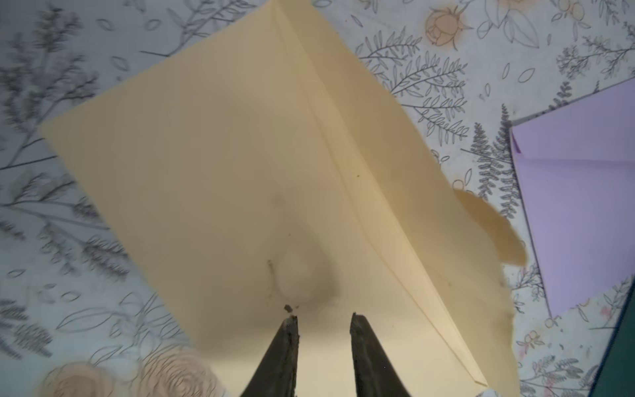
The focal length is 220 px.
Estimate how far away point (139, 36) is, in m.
0.095
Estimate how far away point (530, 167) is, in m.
0.123
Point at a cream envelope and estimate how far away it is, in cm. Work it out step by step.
Location: (240, 154)
Endpoints: (183, 329), (431, 153)
Span in pixels = √((431 − 183)² + (329 − 153)²) = 304 px
Real span ≈ 14.5 cm
Depth = focal length × real span / span in pixels = 220 × 14.5 / 304 = 10.5 cm
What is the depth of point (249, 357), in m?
0.107
